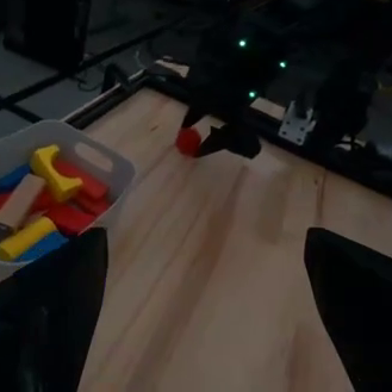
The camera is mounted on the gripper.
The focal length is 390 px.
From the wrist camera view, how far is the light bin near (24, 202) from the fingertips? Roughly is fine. approximately 344mm
